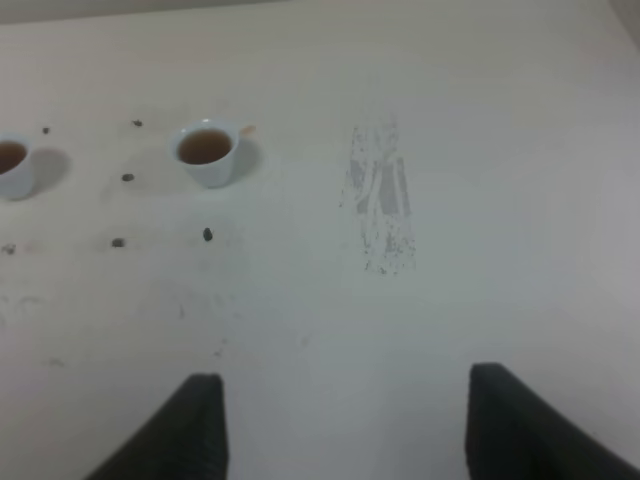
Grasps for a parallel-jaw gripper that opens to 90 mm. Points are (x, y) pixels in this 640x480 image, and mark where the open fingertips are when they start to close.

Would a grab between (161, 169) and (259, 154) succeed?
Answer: Yes

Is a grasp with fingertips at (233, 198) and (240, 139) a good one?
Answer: Yes

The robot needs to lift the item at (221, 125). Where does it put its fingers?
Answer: [[163, 179], [257, 154]]

